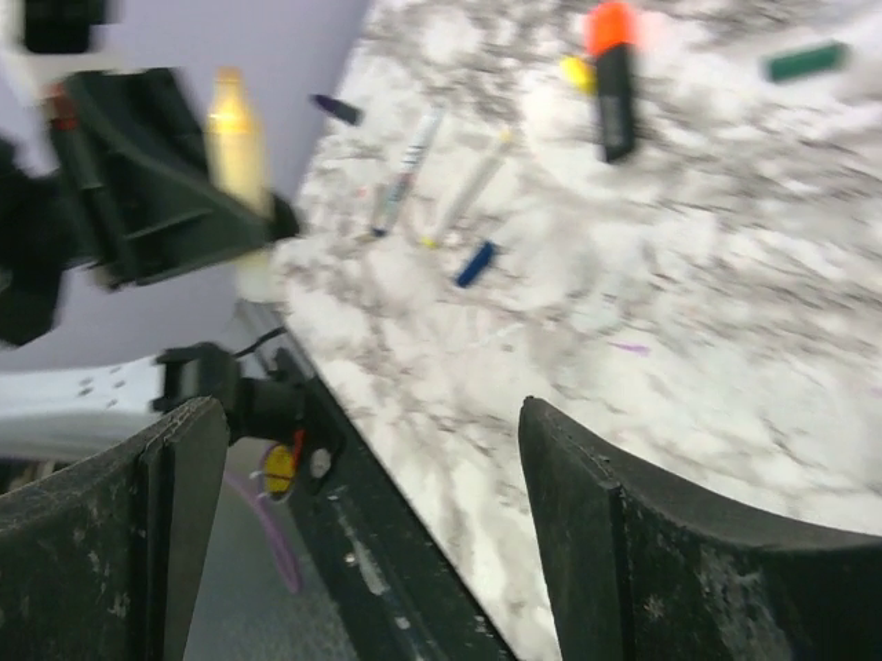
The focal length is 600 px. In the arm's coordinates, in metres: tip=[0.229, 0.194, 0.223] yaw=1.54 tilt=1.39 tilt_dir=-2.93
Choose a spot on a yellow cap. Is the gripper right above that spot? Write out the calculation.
Yellow cap: at (232, 117)
Going straight down, the gripper lands at: (762, 485)
Gap right in the picture ≈ -0.074 m
Gap up in the picture ≈ 0.139 m
Picture right, in the arm's axes = (cos(yaw), sin(yaw)) = (cos(1.54), sin(1.54)) = (0.031, 1.000)
Picture up, in the arm's axes = (-sin(yaw), cos(yaw)) = (-1.000, 0.031)
Move = gap right × picture right + gap up × picture up = -0.074 × (0.031, 1.000) + 0.139 × (-1.000, 0.031) = (-0.141, -0.070) m
Goal = tip + move = (0.229, 0.194) + (-0.141, -0.070) = (0.088, 0.124) m
Distance to move = √((-0.141)² + (-0.070)²) = 0.157 m
Lined up (within 0.02 m)? 0.157 ≥ 0.02, so no
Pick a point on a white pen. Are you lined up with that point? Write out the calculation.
White pen: at (472, 189)
Going straight down, the gripper lands at: (762, 485)
Gap right in the picture ≈ -0.161 m
Gap up in the picture ≈ 0.253 m
Picture right, in the arm's axes = (cos(yaw), sin(yaw)) = (cos(1.54), sin(1.54)) = (0.031, 1.000)
Picture up, in the arm's axes = (-sin(yaw), cos(yaw)) = (-1.000, 0.031)
Move = gap right × picture right + gap up × picture up = -0.161 × (0.031, 1.000) + 0.253 × (-1.000, 0.031) = (-0.258, -0.153) m
Goal = tip + move = (0.229, 0.194) + (-0.258, -0.153) = (-0.029, 0.041) m
Distance to move = √((-0.258)² + (-0.153)²) = 0.300 m
Lined up (within 0.02 m)? 0.300 ≥ 0.02, so no
